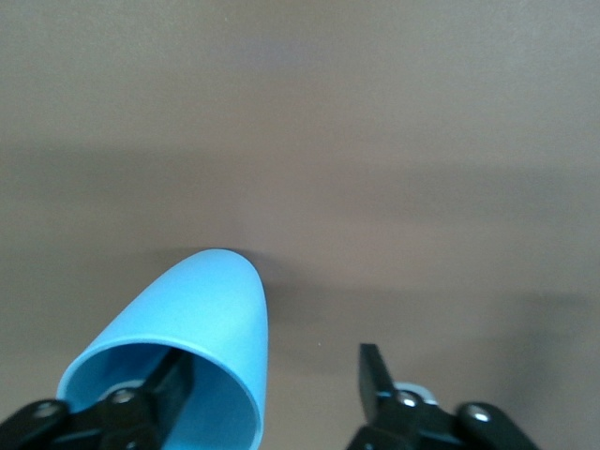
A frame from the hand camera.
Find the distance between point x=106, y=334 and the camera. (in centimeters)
It's roughly 13.6 centimeters from the lens.
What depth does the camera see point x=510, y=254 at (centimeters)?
Point x=510, y=254 sits about 23.0 centimeters away.
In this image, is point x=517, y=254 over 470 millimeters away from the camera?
No.
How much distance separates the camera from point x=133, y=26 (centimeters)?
Estimated at 18.6 centimeters.
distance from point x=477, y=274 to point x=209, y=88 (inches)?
My estimate is 7.9 inches.
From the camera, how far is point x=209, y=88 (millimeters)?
Depth: 196 millimeters.
